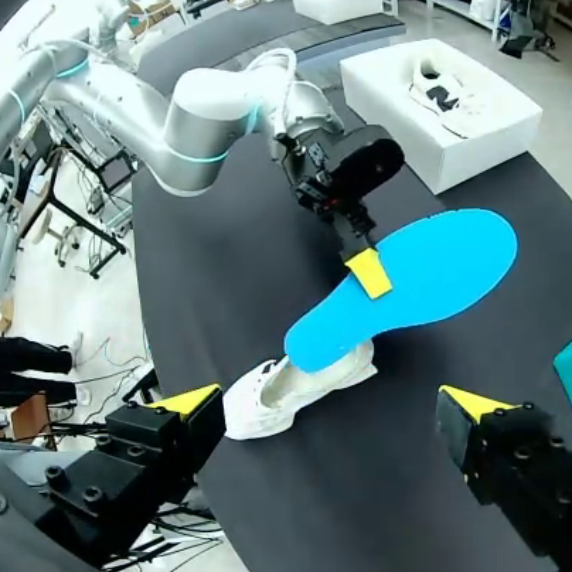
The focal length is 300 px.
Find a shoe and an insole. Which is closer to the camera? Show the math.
Shoe: pixel (264, 401), depth ≈ 33.1 cm
Insole: pixel (446, 259), depth ≈ 23.3 cm
Depths: 23.3 < 33.1
Answer: insole
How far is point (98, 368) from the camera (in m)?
1.424
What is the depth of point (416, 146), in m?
0.505
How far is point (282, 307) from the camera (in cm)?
52.8
